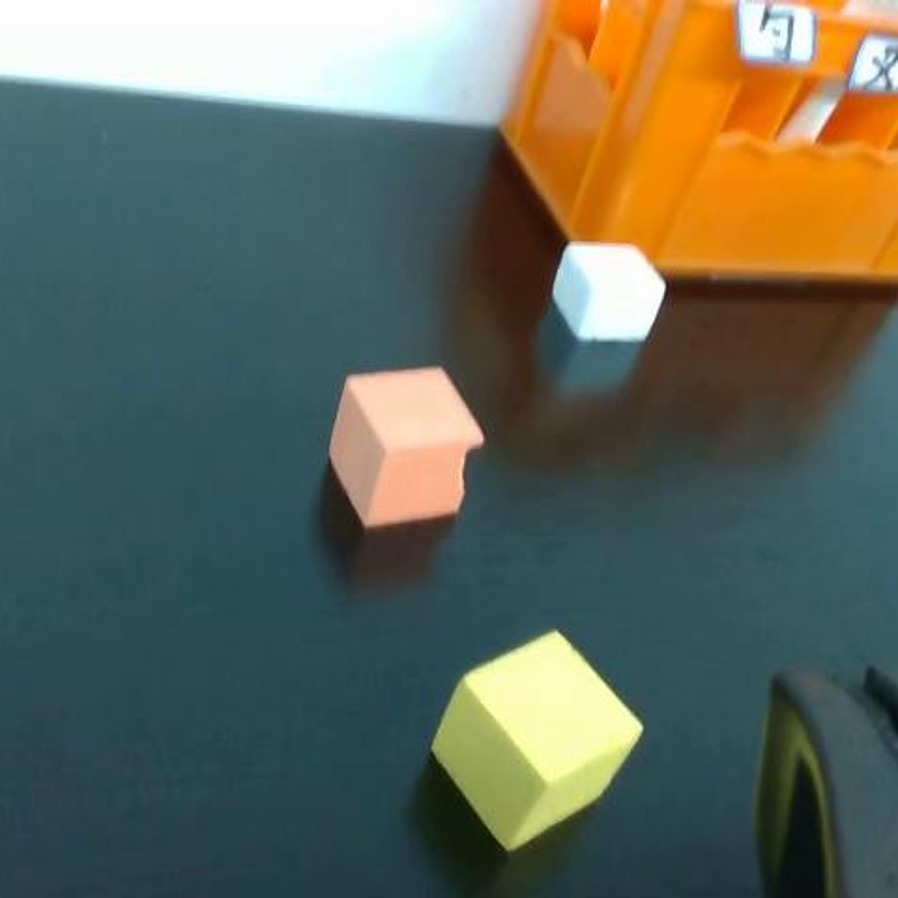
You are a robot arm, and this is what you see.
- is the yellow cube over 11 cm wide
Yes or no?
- No
